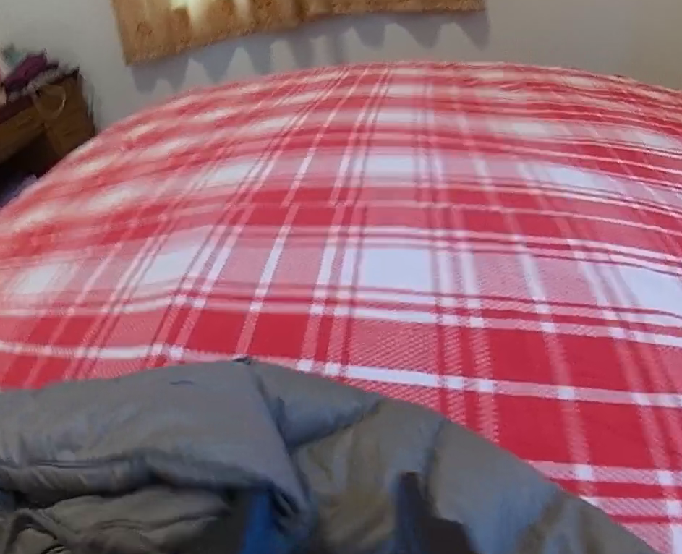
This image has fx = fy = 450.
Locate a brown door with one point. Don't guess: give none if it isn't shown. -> none
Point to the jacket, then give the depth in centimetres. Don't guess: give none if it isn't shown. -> column 110, row 429, 14.7 cm
